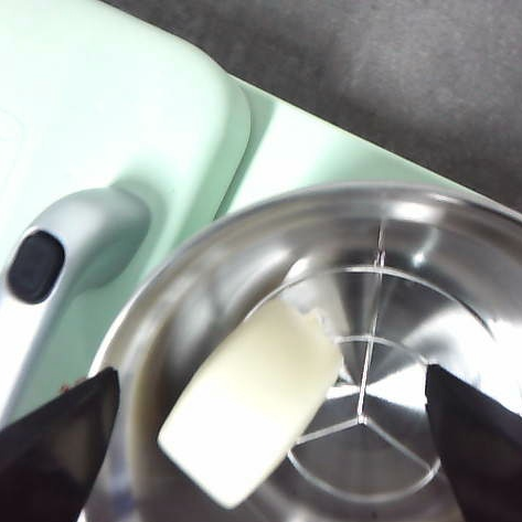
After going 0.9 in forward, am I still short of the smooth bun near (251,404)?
No
